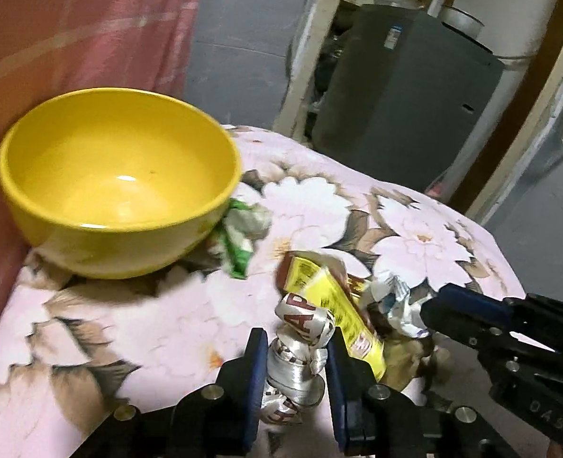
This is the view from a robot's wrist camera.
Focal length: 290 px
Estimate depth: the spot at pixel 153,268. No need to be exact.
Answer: 131 millimetres
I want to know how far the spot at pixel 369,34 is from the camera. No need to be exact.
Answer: 967 millimetres
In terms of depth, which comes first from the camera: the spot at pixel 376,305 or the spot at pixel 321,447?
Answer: the spot at pixel 321,447
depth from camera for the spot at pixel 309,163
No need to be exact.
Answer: 252 millimetres
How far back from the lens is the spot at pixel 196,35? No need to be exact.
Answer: 442 millimetres
